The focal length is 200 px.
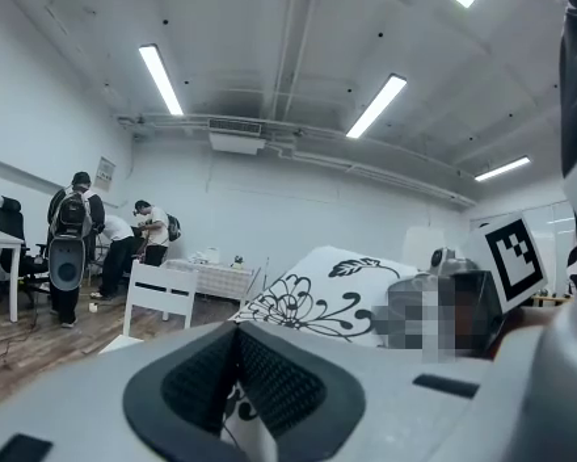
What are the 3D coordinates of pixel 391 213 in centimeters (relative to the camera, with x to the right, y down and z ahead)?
(231.5, -38.1, 439.5)

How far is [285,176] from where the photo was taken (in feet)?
13.062

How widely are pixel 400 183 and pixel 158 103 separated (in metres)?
5.184

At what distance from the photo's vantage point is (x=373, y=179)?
4388mm

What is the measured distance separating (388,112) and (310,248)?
3014 mm

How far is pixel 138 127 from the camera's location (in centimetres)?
297.6

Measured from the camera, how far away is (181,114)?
2.430 m

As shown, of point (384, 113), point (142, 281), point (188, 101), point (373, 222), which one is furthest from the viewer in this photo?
point (373, 222)

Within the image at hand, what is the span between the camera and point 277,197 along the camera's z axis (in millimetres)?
3906

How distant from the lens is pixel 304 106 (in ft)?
11.012

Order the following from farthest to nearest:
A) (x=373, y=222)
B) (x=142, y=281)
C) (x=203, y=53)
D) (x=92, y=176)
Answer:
(x=373, y=222)
(x=92, y=176)
(x=203, y=53)
(x=142, y=281)

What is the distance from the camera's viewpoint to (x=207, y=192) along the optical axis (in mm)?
3641

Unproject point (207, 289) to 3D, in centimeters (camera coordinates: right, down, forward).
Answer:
(-90.1, 68.5, 208.2)

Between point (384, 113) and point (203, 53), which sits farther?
point (384, 113)

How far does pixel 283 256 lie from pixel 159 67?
3.545 m

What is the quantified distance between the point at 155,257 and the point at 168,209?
4.088 feet

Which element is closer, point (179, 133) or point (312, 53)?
point (312, 53)

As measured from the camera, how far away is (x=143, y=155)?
3384 millimetres

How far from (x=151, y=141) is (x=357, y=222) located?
483.2 cm

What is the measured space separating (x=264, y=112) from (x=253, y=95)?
0.431m

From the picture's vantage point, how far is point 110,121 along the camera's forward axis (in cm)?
234.6

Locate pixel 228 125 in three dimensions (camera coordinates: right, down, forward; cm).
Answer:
(-93.7, -179.7, 297.1)

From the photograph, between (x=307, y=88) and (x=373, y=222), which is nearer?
(x=307, y=88)
